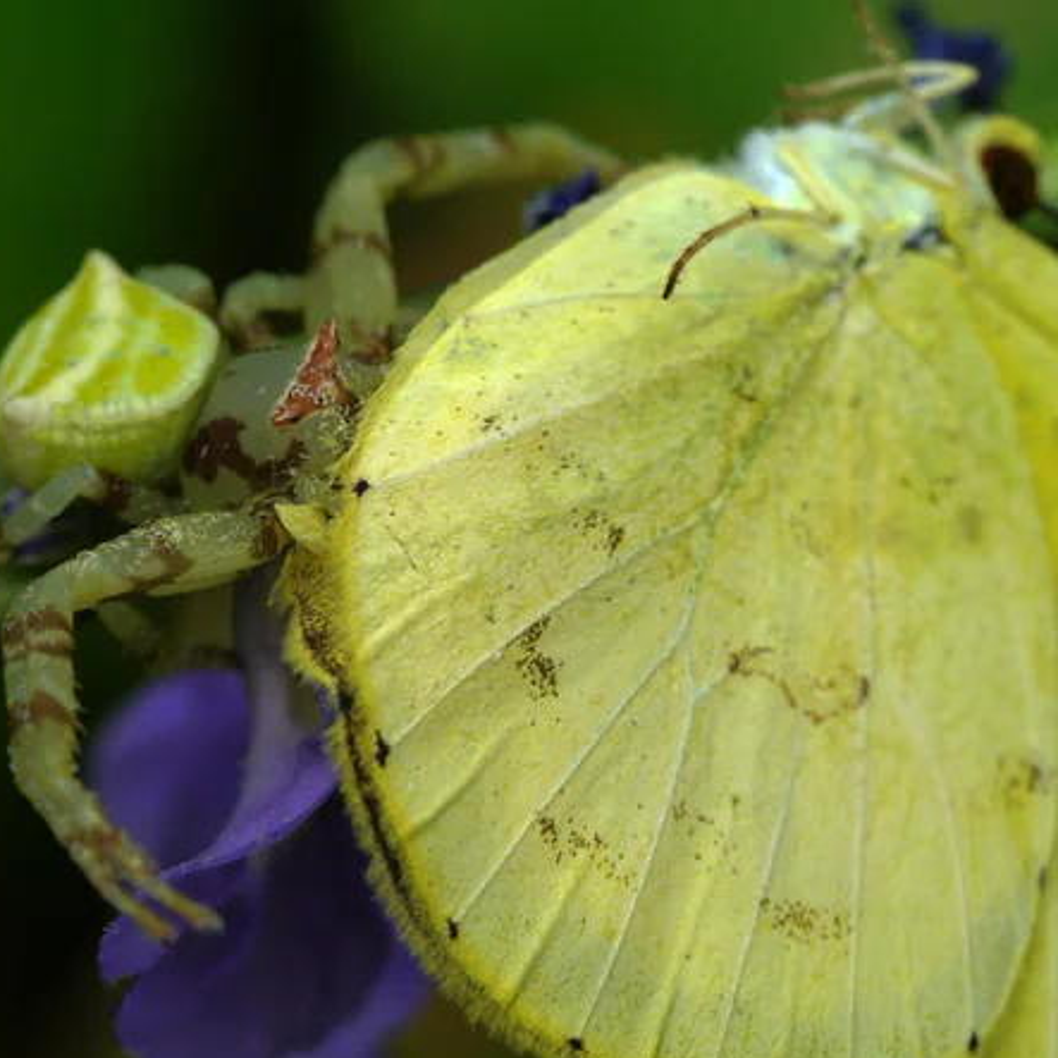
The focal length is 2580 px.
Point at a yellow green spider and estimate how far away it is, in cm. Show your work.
Location: (206, 440)
Opposite edges: (13, 763), (400, 139)
Size in the image = √((400 − 13)² + (763 − 139)²) = 734 px
True size ≈ 1.4 cm
Depth = focal length × true size ÷ size in the image = 2580 × 1.4 ÷ 734 = 4.9 cm
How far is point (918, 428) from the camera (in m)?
0.051
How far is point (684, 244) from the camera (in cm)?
5.0
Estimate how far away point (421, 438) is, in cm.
4.6
